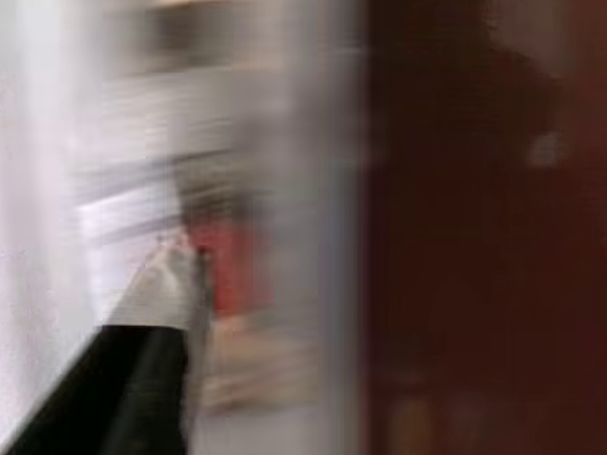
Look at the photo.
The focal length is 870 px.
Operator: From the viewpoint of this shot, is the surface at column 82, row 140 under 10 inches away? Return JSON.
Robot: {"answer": false}
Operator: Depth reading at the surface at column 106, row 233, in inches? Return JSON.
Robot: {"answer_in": 15.1}
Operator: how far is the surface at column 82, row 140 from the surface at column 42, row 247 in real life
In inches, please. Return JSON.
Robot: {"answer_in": 2.2}
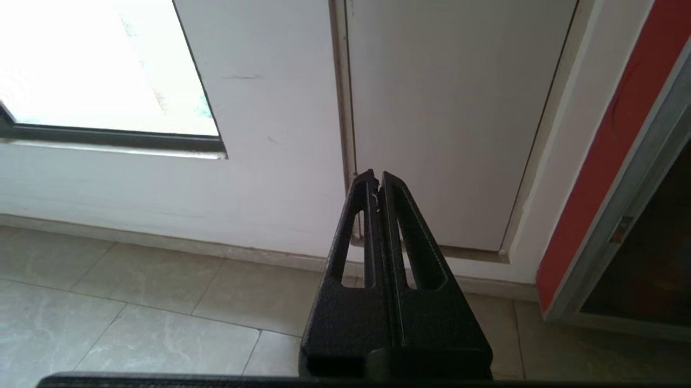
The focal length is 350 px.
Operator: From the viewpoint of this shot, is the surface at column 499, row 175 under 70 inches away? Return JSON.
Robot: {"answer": true}
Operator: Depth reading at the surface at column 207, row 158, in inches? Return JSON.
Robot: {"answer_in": 46.8}
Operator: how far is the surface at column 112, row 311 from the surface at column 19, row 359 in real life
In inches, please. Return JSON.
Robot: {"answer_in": 12.1}
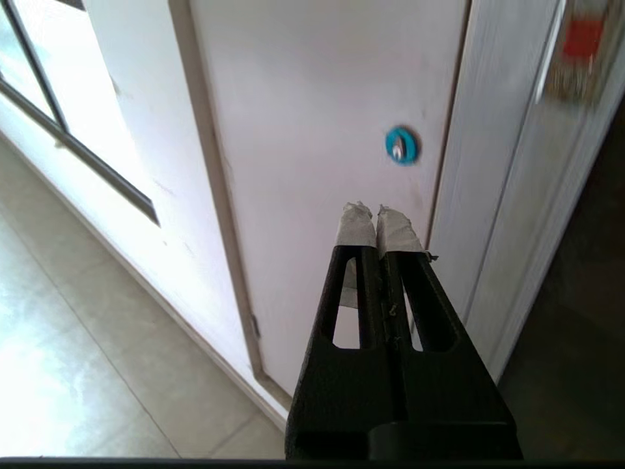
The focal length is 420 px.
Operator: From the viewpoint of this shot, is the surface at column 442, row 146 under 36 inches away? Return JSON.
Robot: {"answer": true}
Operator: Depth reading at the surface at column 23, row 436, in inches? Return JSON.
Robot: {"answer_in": 58.7}
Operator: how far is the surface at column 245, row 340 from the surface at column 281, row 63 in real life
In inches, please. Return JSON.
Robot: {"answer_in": 35.4}
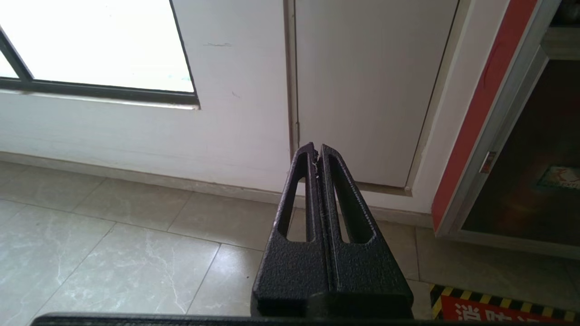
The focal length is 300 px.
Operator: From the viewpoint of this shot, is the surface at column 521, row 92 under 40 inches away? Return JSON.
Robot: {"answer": true}
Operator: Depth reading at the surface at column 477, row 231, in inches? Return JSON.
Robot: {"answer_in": 43.4}
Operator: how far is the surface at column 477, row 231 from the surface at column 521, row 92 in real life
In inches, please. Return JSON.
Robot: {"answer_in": 22.1}
